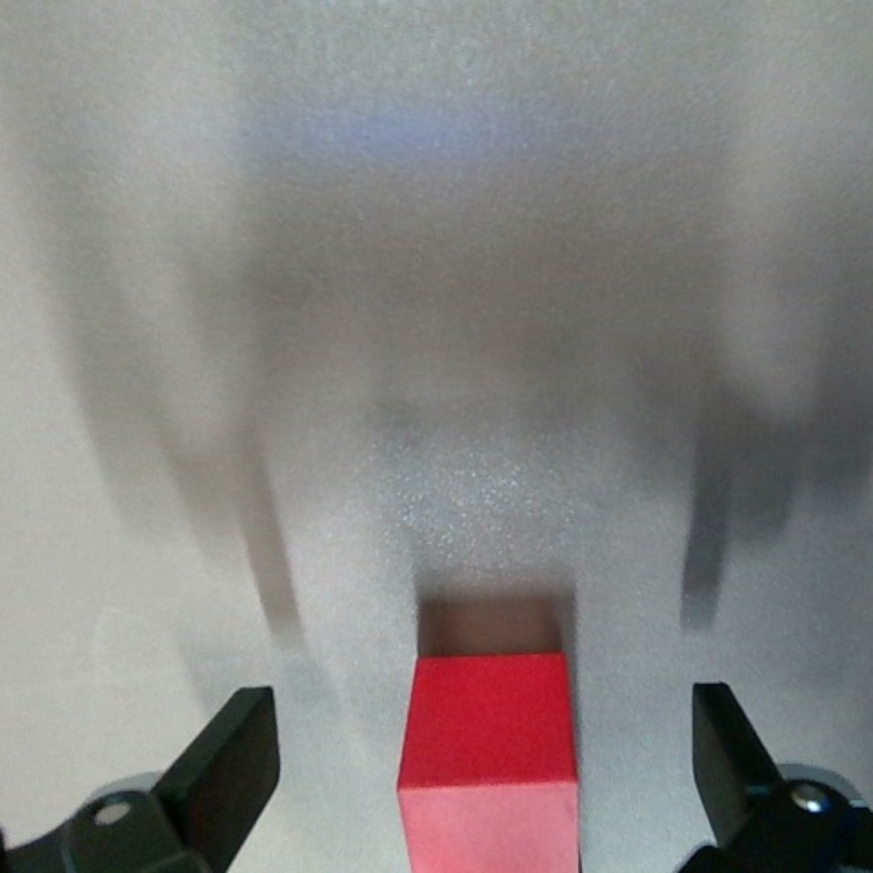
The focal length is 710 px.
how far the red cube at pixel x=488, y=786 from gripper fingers roughly 35 mm
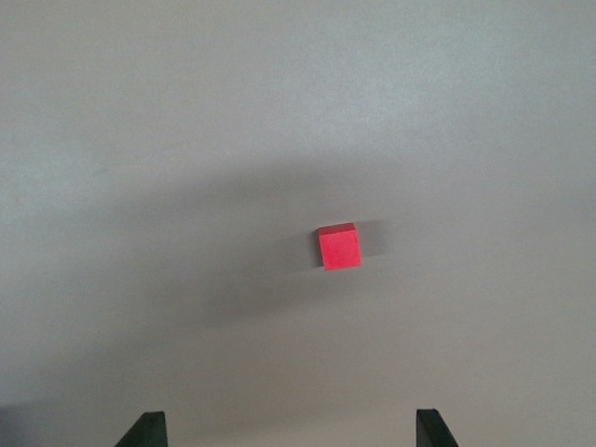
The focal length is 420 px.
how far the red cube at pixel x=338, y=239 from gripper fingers roughly 246 mm
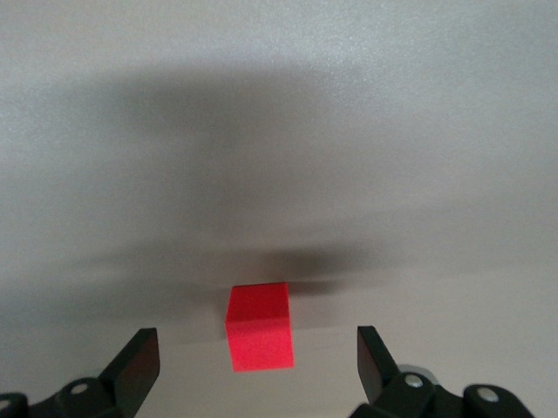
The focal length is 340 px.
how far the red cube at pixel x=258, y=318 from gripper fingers roughly 18 mm
